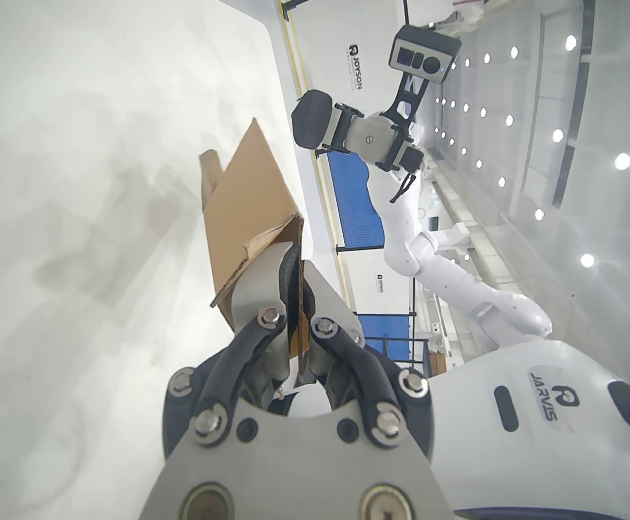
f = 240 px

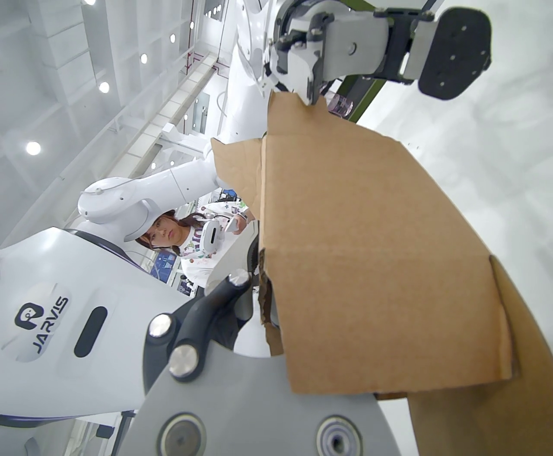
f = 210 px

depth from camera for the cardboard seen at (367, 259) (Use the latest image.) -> 6 centimeters
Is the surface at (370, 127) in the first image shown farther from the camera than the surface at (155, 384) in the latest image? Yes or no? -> Yes
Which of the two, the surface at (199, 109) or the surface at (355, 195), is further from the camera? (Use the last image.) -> The surface at (199, 109)
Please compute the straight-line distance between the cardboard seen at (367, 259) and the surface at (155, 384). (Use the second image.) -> 7 centimeters
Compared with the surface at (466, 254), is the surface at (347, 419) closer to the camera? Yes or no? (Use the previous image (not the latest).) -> Yes
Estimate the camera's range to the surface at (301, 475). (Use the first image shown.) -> 5 centimeters
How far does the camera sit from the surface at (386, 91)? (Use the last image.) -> 41 centimeters
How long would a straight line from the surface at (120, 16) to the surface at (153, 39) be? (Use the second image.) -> 102 centimeters
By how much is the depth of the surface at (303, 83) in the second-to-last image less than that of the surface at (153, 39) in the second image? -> 206 centimeters
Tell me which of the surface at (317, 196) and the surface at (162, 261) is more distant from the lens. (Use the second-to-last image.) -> The surface at (317, 196)
